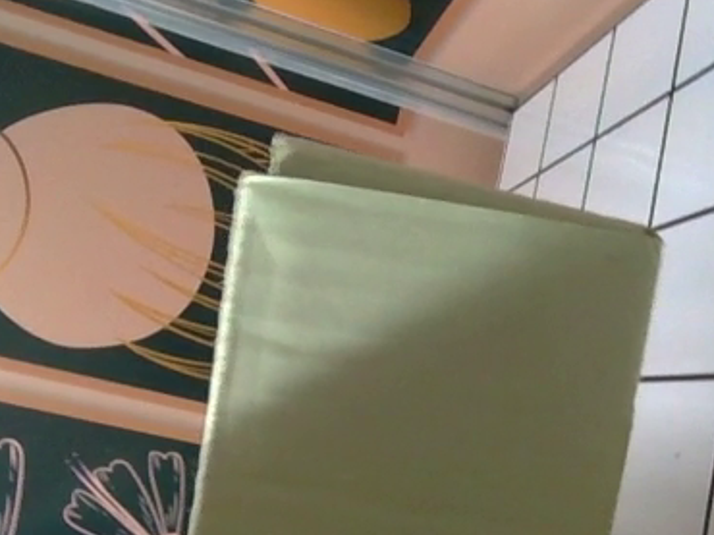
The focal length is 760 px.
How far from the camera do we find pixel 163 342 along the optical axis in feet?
2.59

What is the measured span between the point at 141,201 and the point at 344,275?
2.529 feet

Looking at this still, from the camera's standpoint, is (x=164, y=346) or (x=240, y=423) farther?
(x=164, y=346)

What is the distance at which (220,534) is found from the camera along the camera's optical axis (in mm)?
77

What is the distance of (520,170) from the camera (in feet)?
2.50

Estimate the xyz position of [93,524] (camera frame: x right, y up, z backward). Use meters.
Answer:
(-0.262, -0.255, -0.742)

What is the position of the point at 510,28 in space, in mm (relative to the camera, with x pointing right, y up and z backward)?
(148, 228, -754)

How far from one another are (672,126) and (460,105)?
39.2 centimetres

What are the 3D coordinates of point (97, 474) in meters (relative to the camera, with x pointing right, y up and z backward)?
(-0.260, -0.207, -0.752)

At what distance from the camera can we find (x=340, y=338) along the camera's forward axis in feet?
0.25

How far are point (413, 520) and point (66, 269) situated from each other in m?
0.77

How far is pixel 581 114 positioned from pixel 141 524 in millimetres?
571

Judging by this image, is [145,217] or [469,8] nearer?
[469,8]

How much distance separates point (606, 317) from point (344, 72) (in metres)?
0.82

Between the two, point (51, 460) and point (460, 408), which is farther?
point (51, 460)

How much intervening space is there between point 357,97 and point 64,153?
319mm

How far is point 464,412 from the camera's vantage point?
76mm

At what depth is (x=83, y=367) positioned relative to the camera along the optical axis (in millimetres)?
768

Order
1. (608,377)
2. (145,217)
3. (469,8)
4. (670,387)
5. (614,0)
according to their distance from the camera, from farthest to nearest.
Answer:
1. (145,217)
2. (469,8)
3. (614,0)
4. (670,387)
5. (608,377)

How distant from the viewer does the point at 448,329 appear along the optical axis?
0.07 m

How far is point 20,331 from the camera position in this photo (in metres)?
0.76

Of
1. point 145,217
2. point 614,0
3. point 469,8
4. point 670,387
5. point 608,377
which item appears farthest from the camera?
point 145,217

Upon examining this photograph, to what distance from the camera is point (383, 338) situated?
0.249 ft
